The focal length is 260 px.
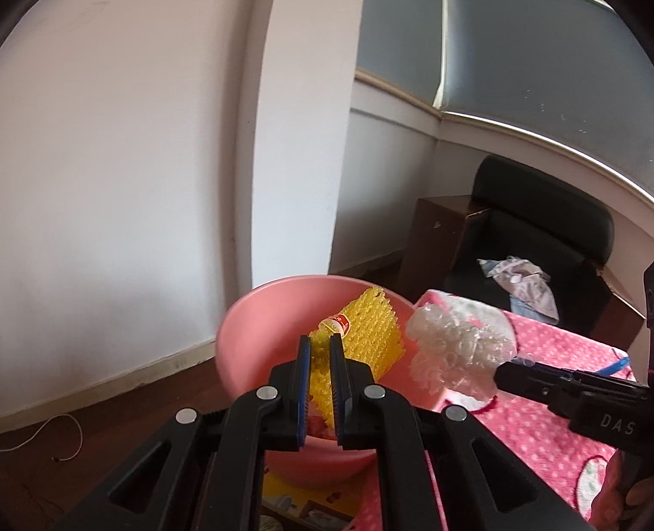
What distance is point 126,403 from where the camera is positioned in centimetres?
53.8

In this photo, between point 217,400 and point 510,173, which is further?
point 510,173

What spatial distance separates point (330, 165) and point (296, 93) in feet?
0.727

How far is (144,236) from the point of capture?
1.694 ft

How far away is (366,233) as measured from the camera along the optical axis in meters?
1.334

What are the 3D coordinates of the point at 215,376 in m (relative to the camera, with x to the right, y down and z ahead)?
(-0.352, 0.349, 0.722)

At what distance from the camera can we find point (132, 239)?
49.6 cm

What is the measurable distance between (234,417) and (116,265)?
64.0cm

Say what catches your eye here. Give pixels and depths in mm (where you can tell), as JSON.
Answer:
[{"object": "table", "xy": [549, 418]}, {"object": "yellow foam net", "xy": [368, 328]}, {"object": "pink bin", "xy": [255, 324], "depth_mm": 294}]

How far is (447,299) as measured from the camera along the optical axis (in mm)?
365

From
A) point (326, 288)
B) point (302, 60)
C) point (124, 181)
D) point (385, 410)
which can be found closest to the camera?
point (385, 410)

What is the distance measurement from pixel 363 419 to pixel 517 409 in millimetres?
262

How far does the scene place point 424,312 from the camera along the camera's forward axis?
16.7 centimetres

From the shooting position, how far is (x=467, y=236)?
0.802 meters

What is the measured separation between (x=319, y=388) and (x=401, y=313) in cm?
20.1

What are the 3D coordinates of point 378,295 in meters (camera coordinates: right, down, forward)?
(0.034, 0.020, 0.172)

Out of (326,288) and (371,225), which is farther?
(371,225)

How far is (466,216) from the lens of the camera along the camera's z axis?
72.1 cm
